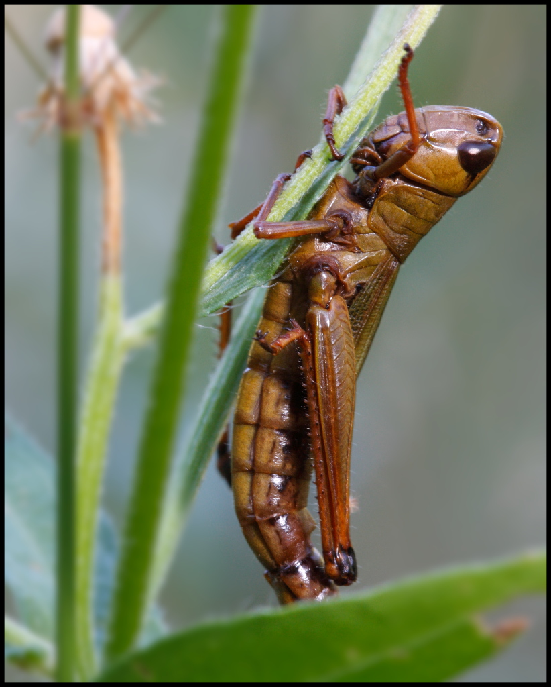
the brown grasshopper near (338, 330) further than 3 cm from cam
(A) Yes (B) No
A
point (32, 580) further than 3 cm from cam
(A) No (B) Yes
B
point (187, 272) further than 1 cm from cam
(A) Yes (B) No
A
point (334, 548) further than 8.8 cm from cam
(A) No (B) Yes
A
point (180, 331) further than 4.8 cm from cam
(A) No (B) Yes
A
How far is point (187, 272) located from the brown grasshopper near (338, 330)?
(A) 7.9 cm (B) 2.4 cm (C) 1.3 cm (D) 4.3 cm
B
